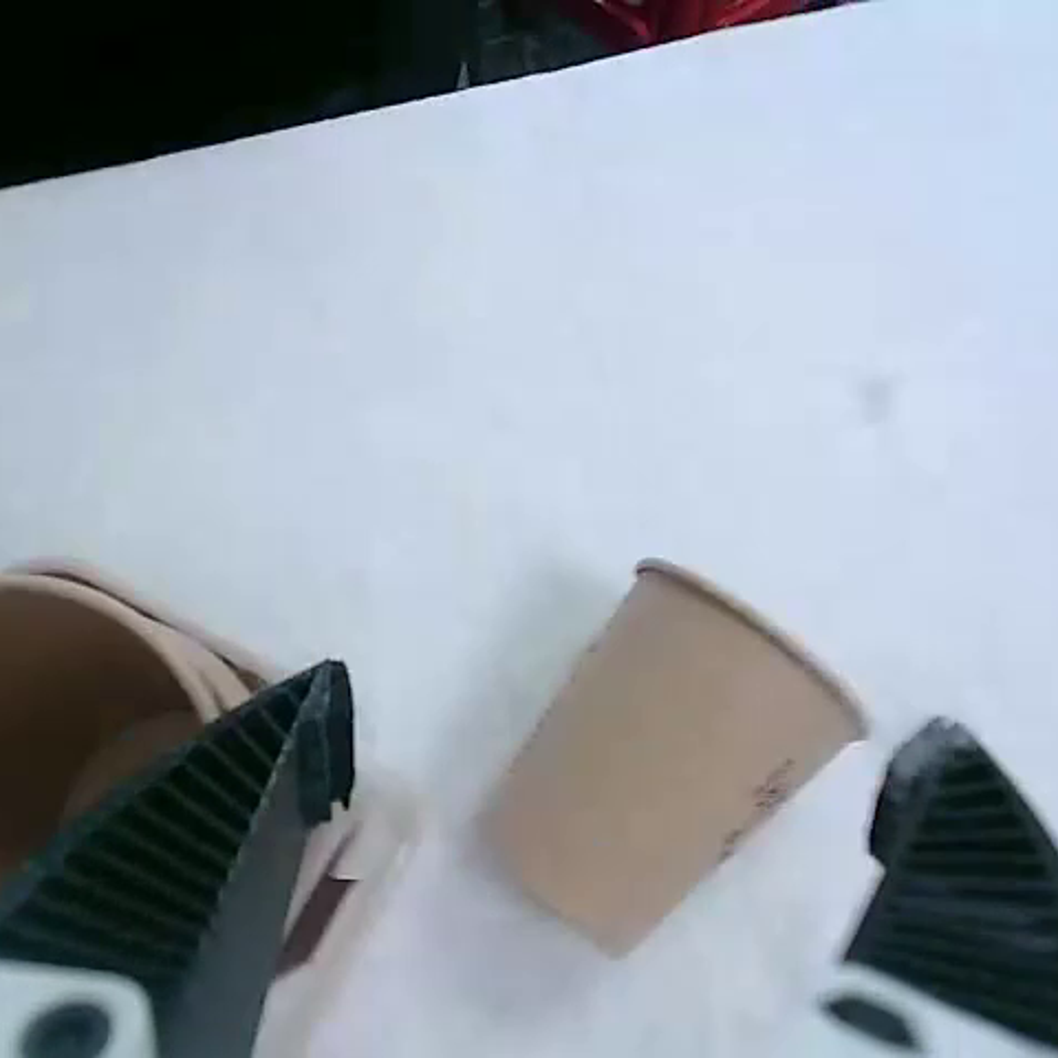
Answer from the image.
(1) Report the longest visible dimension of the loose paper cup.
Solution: 3.5 in
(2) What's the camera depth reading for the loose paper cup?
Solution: 9.4 in
